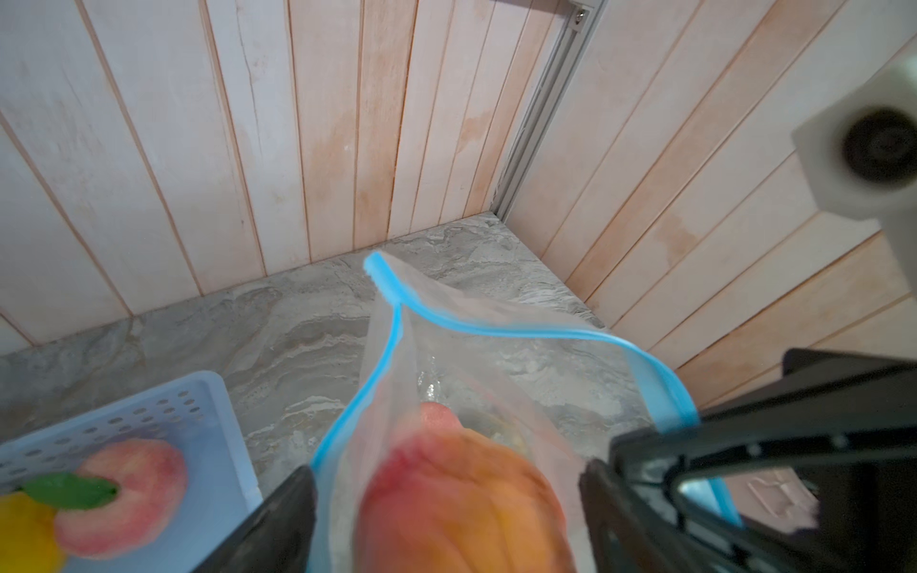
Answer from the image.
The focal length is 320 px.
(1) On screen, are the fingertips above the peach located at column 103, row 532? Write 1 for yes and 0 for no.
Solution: 1
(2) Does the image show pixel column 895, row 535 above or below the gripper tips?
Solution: below
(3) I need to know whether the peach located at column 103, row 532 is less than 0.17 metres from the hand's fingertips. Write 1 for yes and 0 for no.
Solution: 0
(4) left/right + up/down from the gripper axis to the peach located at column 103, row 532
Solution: left by 0.238 metres / down by 0.147 metres
